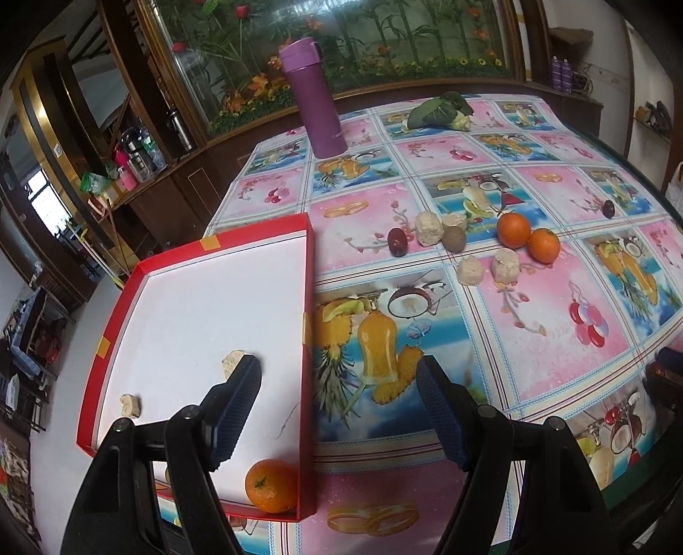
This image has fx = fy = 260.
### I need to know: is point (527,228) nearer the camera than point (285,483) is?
No

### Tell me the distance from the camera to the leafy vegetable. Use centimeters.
That's 39.0 centimeters.

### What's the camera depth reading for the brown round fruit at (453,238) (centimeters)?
The depth is 21.2 centimeters.

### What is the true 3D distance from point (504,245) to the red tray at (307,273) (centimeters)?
Around 18.2 centimeters.

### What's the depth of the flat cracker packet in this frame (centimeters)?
There isn't a flat cracker packet in this view.

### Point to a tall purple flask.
(318,98)

